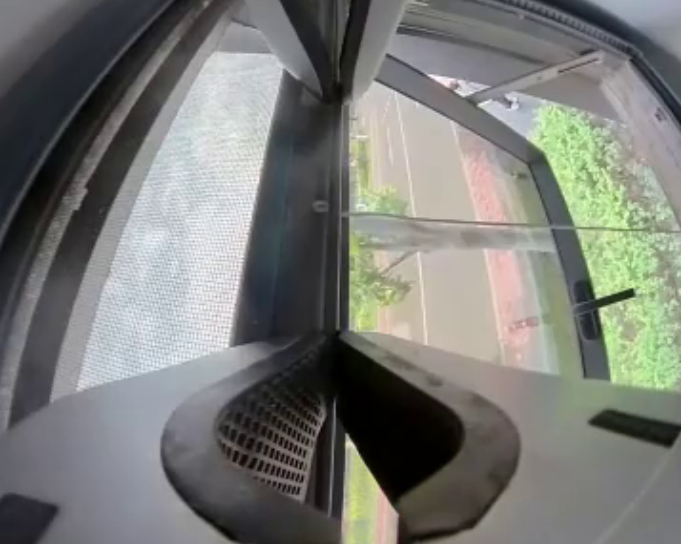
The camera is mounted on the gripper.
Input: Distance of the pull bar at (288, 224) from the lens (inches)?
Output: The depth is 4.8 inches.
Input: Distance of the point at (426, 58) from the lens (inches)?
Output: The depth is 16.2 inches.
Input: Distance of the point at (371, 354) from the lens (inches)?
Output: The depth is 3.7 inches.
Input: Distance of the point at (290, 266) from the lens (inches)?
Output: The depth is 4.8 inches.
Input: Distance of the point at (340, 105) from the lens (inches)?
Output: The depth is 5.3 inches.
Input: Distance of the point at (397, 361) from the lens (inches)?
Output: The depth is 3.5 inches.
